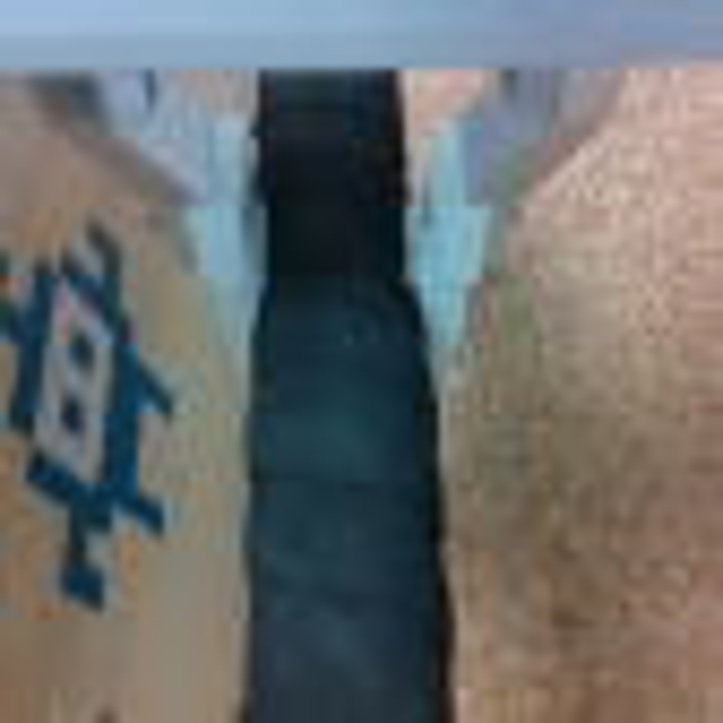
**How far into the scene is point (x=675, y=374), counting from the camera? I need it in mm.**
287 mm.

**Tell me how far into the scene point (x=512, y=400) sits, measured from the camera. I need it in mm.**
295 mm.

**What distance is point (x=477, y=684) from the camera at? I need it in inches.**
10.1 in.

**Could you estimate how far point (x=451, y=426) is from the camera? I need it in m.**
0.295 m.

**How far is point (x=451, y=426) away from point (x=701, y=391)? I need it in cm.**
7.8 cm.

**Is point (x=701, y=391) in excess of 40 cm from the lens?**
No.

